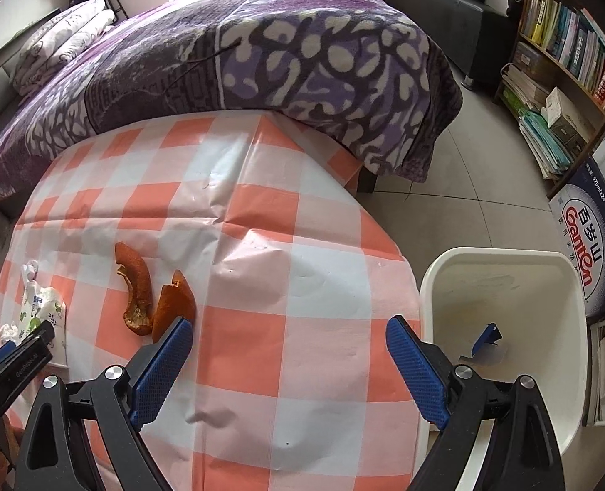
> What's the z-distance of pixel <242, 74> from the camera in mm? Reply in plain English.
The image puts pixel <242, 74> at a depth of 263 millimeters.
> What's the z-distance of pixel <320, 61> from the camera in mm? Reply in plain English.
The image puts pixel <320, 61> at a depth of 246 millimeters.
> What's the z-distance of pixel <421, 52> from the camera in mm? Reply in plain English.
The image puts pixel <421, 52> at a depth of 236 millimeters.
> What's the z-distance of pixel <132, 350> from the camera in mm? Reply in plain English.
The image puts pixel <132, 350> at a depth of 156 millimeters.
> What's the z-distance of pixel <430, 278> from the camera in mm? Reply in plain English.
The image puts pixel <430, 278> at a depth of 166 millimeters.
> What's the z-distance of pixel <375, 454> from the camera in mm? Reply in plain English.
The image puts pixel <375, 454> at a depth of 119 millimeters.
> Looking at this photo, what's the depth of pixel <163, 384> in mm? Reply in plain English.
From where the picture was taken, pixel <163, 384> is about 76 millimeters away.
